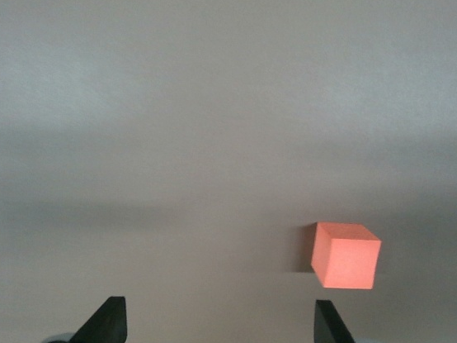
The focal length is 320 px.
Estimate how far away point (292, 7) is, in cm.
35.6
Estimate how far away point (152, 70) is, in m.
0.366
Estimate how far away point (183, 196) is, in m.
0.403
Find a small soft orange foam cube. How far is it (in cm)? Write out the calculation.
Location: (346, 248)
Endpoints: (313, 254), (377, 258)
Size in pixels = sqrt((377 - 313)**2 + (258 - 254)**2) = 64 px
Physical size ~ 7.9 cm
Distance = focal length * physical size / size in pixels = 320 * 7.9 / 64 = 39.5 cm
